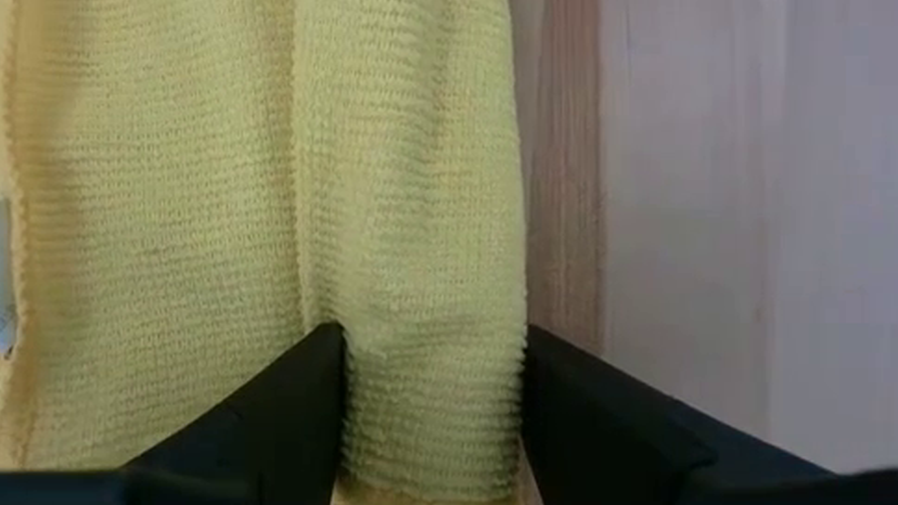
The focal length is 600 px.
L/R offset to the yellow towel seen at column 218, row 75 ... left by 3.8 centimeters
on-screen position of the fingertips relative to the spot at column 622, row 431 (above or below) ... above
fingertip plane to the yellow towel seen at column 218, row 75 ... 1.7 centimeters
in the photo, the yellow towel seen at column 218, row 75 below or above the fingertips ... above
